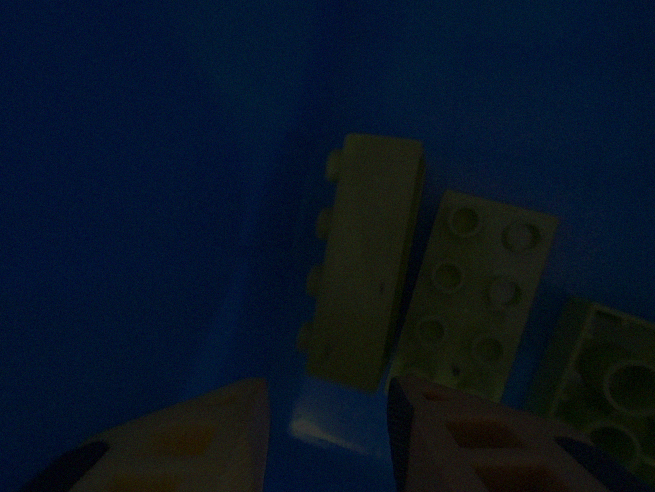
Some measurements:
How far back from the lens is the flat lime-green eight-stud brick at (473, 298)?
11.2 cm
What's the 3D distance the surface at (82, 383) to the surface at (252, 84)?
6.7 cm
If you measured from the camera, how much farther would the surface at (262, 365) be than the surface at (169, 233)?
5.4 cm
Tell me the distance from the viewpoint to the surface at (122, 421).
7.0 cm
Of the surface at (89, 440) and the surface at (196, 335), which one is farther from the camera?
The surface at (196, 335)
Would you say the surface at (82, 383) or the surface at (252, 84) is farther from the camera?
The surface at (252, 84)
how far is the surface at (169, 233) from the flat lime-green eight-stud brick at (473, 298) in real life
8.2 cm
